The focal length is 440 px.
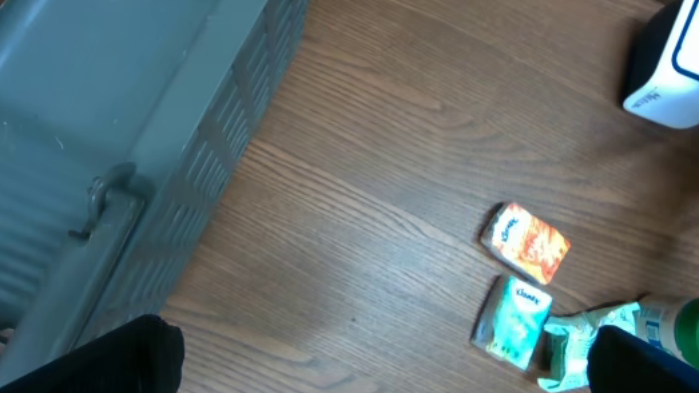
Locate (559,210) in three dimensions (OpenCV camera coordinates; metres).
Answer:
(0.225, 0.015, 0.448)

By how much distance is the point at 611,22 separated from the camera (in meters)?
0.49

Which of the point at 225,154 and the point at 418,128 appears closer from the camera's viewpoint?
the point at 225,154

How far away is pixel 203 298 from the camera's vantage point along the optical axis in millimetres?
408

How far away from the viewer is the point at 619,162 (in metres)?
0.46

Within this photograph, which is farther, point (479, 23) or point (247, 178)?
point (479, 23)

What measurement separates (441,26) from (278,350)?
37.4cm

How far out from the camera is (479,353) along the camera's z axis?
0.42m

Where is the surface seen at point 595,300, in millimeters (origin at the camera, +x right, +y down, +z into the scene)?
(259, 109, 437)

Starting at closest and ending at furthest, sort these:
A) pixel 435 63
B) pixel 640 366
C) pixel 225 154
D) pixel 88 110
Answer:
pixel 640 366
pixel 225 154
pixel 88 110
pixel 435 63

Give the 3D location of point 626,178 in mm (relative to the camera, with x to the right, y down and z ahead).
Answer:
(309, -20, 460)

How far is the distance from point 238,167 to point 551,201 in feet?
1.06

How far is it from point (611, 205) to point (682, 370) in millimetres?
452

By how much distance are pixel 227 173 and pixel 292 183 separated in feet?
0.22

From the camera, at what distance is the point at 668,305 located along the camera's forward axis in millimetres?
400

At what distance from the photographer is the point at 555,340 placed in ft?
1.29

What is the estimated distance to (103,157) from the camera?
39.6 cm

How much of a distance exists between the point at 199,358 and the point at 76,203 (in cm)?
17.2

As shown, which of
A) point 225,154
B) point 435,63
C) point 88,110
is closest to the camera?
point 225,154

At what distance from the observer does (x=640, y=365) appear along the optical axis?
0.243ft

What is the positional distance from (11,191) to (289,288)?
24.7 cm

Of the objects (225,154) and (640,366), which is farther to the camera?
(225,154)

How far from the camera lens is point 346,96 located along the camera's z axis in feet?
1.46
